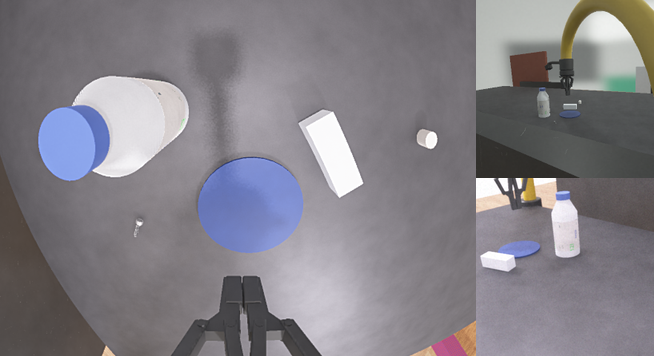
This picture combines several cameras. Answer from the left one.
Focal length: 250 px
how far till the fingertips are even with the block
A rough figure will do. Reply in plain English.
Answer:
The gripper's remaining advance to be level with the block is 7 cm.
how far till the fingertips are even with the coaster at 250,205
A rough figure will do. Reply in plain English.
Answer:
The gripper's remaining advance to be level with the coaster at 250,205 is 10 cm.
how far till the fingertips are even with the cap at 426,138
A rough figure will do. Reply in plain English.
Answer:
The gripper's remaining advance to be level with the cap at 426,138 is 8 cm.
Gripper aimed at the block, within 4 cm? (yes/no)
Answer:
no
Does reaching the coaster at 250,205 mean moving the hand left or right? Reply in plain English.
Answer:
Relative to the gripper, the coaster at 250,205 is on the right.
